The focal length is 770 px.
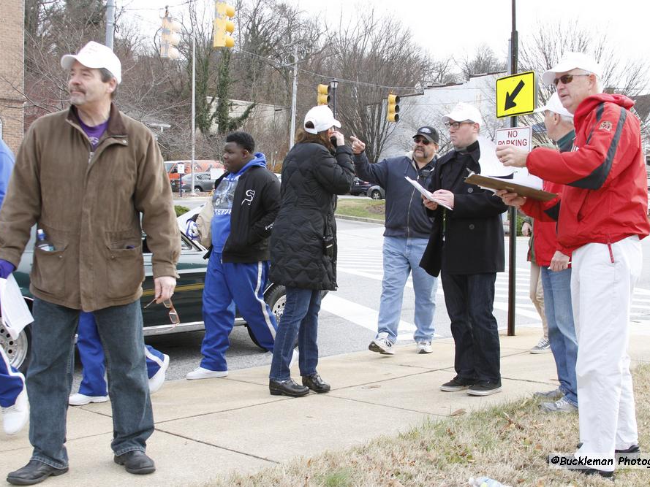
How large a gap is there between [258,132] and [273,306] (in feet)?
138

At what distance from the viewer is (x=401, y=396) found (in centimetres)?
586

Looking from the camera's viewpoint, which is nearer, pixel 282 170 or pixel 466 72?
pixel 282 170

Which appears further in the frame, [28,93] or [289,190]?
[28,93]

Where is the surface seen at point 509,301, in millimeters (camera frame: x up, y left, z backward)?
(-665, -2123, -8868)

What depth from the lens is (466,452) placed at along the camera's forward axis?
14.0 ft

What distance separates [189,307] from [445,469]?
410 centimetres

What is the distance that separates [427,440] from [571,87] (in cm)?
214

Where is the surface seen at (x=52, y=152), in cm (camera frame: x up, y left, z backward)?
(45, 135, -384)

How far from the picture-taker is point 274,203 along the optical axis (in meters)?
6.58

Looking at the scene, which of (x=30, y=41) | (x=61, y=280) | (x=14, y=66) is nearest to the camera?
(x=61, y=280)

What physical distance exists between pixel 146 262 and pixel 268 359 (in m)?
1.60

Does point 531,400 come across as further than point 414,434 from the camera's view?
Yes

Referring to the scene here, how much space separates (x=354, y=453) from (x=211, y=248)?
3069 millimetres

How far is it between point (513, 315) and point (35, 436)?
6.23 m

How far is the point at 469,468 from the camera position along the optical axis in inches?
159

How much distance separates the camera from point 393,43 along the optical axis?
58617 millimetres

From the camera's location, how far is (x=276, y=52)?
58654 millimetres

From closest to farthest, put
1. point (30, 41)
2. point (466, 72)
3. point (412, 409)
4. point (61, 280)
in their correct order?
point (61, 280)
point (412, 409)
point (30, 41)
point (466, 72)

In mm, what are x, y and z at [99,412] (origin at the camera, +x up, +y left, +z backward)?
(-1186, 1579, -5422)

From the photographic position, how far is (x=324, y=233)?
5782 millimetres

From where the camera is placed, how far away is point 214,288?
6647mm

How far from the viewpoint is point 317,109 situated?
5802 millimetres
